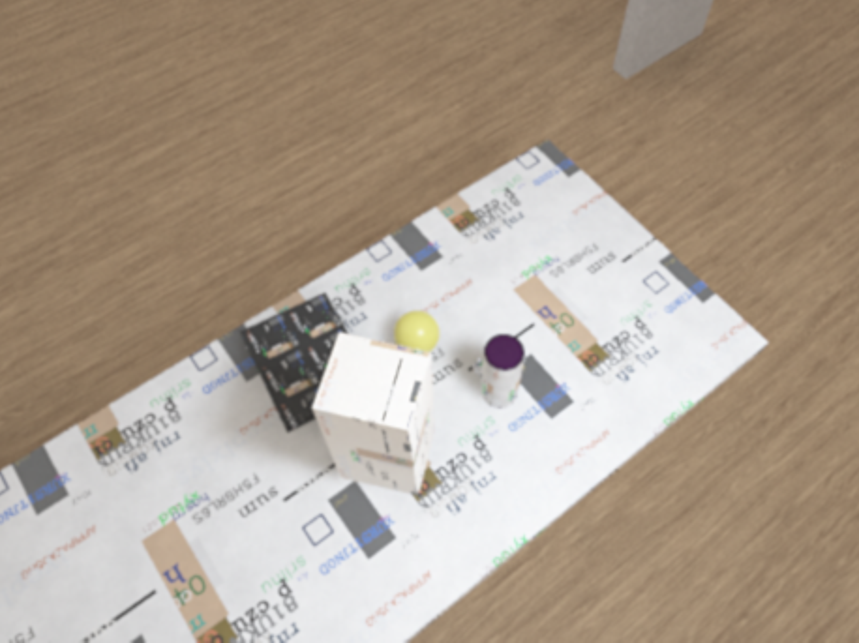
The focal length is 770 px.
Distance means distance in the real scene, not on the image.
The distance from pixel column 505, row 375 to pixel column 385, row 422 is 22.3 cm.
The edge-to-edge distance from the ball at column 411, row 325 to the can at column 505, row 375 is 8.1 cm.
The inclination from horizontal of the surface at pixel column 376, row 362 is 0°.
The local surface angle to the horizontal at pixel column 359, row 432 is 90°.
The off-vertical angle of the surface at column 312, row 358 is 90°.
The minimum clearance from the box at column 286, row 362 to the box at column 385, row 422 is 2.4 cm.
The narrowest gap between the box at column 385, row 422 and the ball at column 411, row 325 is 9.1 cm.
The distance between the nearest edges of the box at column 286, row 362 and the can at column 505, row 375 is 14.8 cm.
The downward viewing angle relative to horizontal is 62°.
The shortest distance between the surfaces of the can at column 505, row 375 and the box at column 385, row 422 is 8.1 cm.
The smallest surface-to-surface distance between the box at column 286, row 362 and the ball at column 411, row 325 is 5.2 cm.
